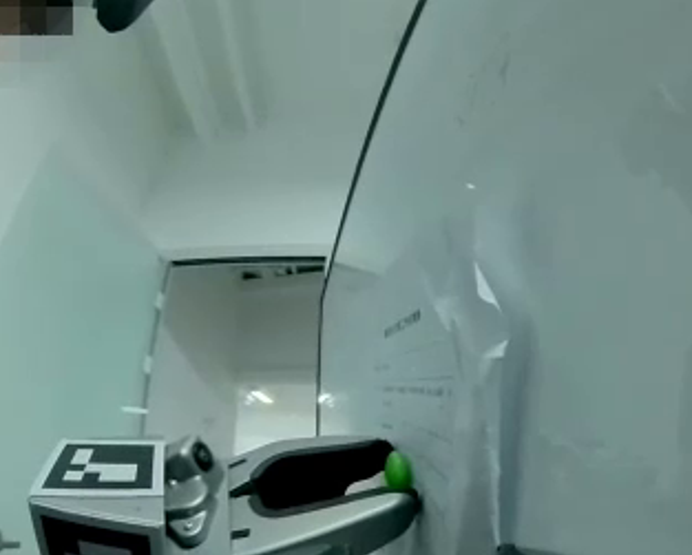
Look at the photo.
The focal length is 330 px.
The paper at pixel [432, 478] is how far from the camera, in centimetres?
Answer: The distance between the camera and the paper at pixel [432, 478] comes out to 13.2 cm.
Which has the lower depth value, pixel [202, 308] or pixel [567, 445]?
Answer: In this photo, of pixel [202, 308] and pixel [567, 445], the one closer to the camera is pixel [567, 445].
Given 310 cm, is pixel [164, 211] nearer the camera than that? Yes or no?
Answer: Yes
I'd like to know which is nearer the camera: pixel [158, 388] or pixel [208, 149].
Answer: The nearer to the camera, of pixel [158, 388] and pixel [208, 149], is pixel [158, 388].
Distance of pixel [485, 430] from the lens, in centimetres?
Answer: Seen from the camera, pixel [485, 430] lies at a depth of 9.8 cm.
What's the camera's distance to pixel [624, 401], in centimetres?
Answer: Pixel [624, 401] appears at a camera distance of 5.3 cm.
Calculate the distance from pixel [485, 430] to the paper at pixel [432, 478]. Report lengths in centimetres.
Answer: distance from pixel [485, 430] to the paper at pixel [432, 478] is roughly 5.5 cm
